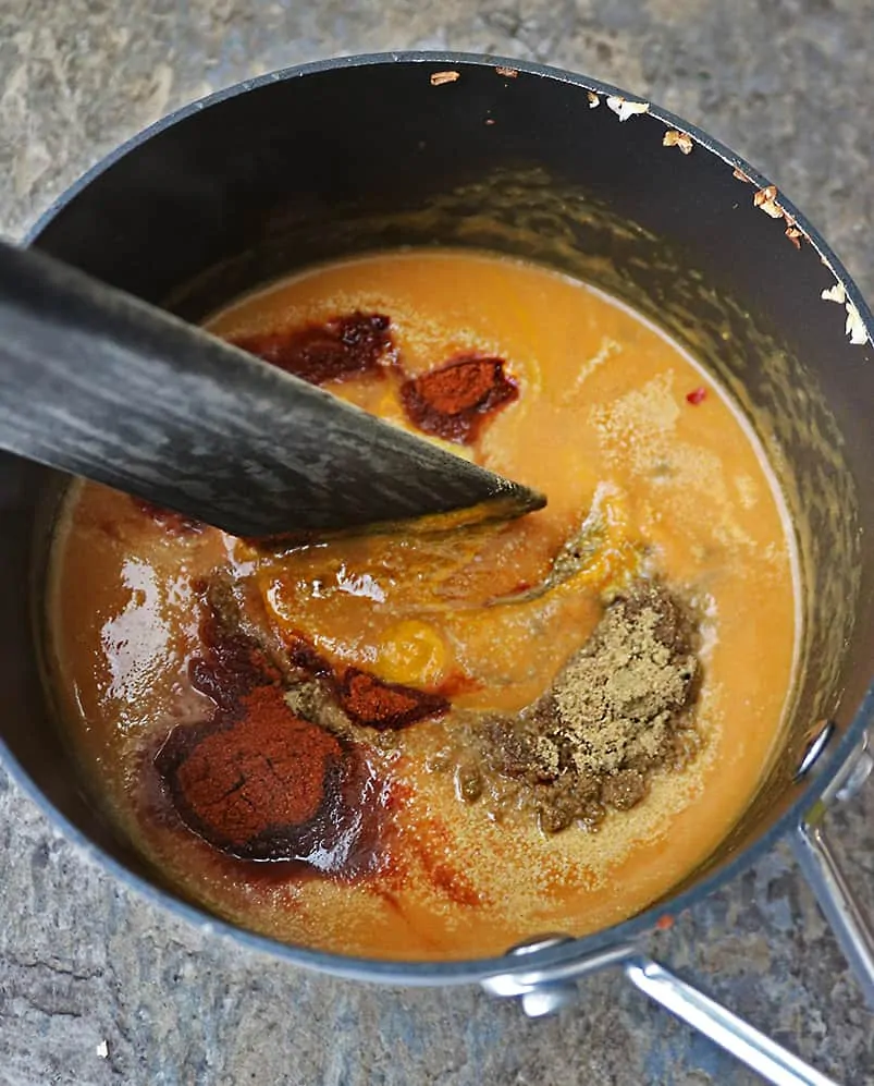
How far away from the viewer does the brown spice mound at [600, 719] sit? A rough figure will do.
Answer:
14in from the camera.
